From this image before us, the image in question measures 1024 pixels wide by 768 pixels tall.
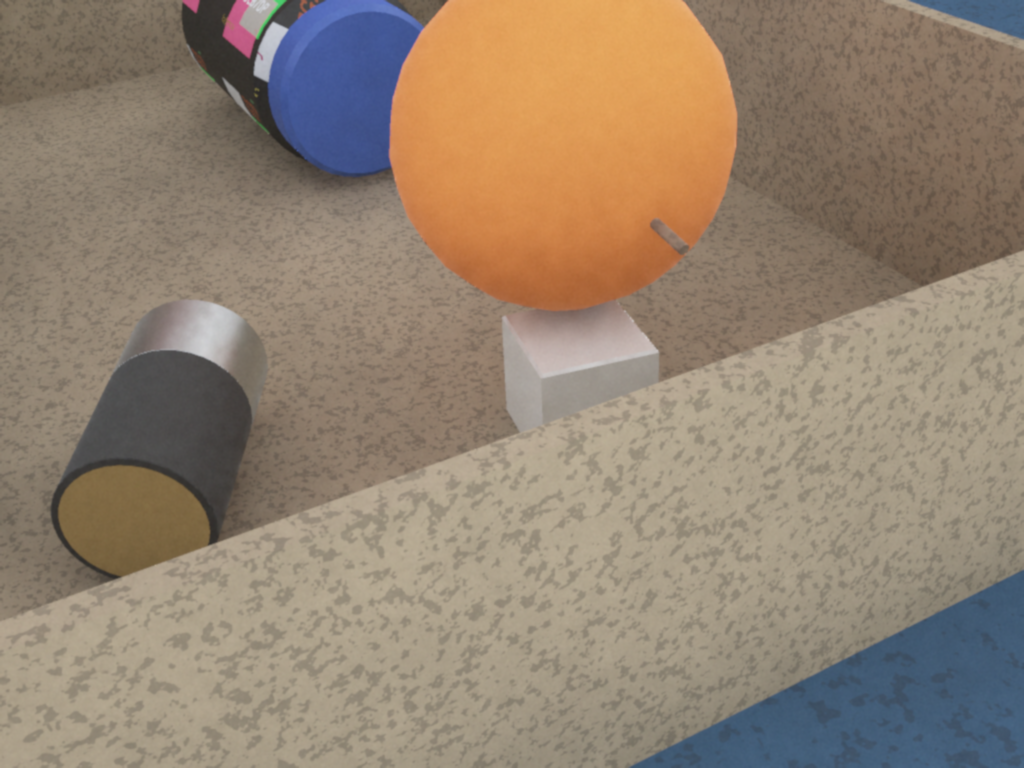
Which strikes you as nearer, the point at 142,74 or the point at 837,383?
the point at 837,383

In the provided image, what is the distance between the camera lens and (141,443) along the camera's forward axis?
0.239 metres

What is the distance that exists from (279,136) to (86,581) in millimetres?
196

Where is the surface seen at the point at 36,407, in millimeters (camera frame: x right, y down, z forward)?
(-120, 6, 309)

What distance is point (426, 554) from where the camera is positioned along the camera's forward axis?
164 mm

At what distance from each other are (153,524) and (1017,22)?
446mm

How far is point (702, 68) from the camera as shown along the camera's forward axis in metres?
0.248

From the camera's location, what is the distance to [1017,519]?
9.40 inches

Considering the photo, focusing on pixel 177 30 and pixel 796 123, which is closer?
pixel 796 123

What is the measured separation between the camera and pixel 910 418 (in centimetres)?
20.5

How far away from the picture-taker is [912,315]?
191 millimetres

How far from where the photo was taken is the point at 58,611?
5.68 inches

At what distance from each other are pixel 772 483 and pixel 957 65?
16.2cm

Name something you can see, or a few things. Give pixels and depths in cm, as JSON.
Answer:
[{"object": "cube", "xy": [572, 361], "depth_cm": 26.6}, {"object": "jar", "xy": [309, 71], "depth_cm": 38.1}]

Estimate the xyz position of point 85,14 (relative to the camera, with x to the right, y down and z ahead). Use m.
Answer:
(-0.170, -0.147, 0.487)

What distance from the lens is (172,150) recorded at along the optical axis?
443 millimetres

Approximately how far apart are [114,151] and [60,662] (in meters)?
0.336

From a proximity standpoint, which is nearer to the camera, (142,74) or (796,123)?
(796,123)
